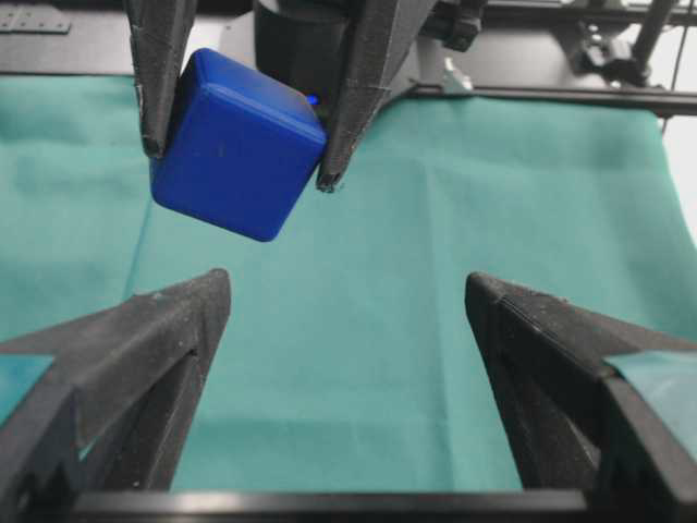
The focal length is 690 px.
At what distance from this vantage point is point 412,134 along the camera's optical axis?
65.7 cm

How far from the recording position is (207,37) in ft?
2.471

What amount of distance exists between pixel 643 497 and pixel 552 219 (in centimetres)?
53.6

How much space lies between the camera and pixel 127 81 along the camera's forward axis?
26.73 inches

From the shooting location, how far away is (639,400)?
3.58 inches

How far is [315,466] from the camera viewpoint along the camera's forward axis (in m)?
0.449

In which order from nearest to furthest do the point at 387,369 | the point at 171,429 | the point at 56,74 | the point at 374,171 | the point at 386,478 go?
the point at 171,429 < the point at 386,478 < the point at 387,369 < the point at 374,171 < the point at 56,74

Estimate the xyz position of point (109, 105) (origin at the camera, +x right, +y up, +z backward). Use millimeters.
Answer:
(-217, 146, -661)

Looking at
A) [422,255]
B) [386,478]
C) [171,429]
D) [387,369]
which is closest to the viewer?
[171,429]

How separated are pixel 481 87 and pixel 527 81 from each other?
6.4 centimetres

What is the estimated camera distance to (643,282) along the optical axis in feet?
1.834

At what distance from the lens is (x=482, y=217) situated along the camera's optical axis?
1.956ft

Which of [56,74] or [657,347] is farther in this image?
[56,74]

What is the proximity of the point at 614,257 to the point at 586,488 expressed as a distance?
1.616 ft

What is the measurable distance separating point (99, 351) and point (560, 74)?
0.721m

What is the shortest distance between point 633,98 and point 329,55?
31.4 cm

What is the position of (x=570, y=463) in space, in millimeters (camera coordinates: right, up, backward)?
(43, -38, -126)

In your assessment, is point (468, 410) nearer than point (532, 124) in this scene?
Yes

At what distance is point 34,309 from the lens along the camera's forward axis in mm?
517

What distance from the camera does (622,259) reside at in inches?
22.59

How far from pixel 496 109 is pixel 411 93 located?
0.278ft

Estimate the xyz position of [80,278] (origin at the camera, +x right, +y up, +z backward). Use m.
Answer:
(-0.199, -0.016, -0.537)

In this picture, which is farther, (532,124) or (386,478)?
(532,124)
